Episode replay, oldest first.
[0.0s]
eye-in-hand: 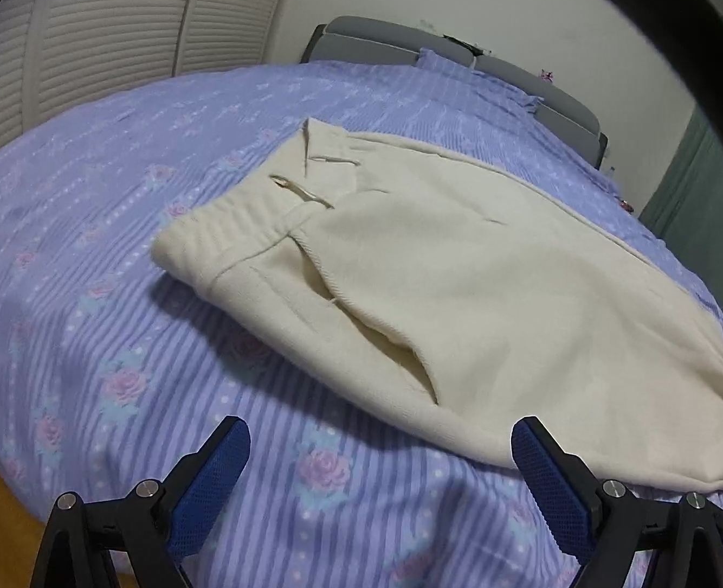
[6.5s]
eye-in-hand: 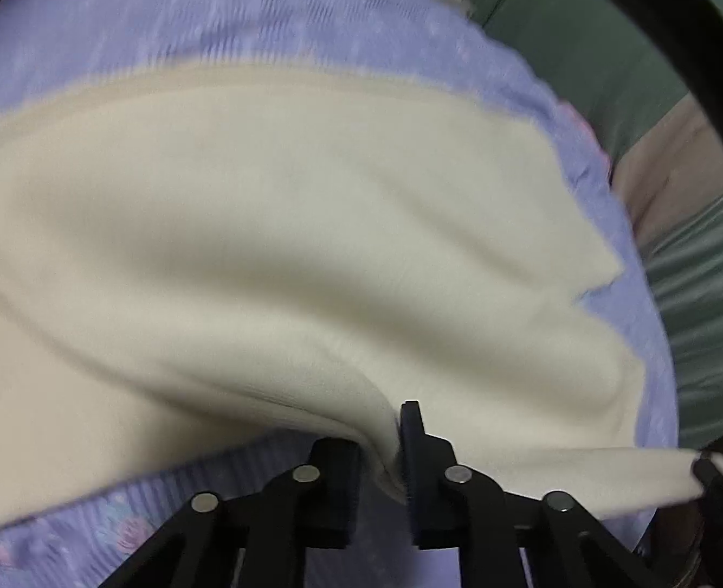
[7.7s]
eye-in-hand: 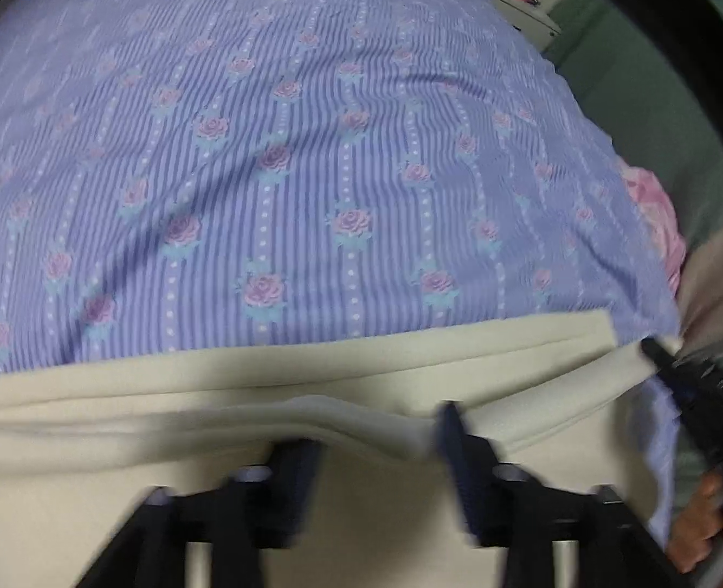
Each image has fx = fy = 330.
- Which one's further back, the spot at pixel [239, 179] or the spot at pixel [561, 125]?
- The spot at pixel [561, 125].
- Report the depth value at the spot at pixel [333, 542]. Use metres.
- Around 0.138 m.
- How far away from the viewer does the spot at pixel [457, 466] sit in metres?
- Around 0.084 m.
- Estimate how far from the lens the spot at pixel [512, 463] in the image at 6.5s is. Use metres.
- Around 0.148 m.
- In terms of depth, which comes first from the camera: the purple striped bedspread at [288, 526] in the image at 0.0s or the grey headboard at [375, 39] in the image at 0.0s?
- The purple striped bedspread.
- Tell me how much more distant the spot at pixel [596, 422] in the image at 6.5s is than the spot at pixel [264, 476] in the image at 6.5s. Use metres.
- Around 0.081 m.
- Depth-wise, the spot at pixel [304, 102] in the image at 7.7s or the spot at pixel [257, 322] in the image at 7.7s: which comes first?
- The spot at pixel [257, 322] in the image at 7.7s.
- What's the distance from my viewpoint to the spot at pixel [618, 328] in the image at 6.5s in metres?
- Around 0.263 m.
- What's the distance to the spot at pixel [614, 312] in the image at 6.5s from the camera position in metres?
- Around 0.269 m.
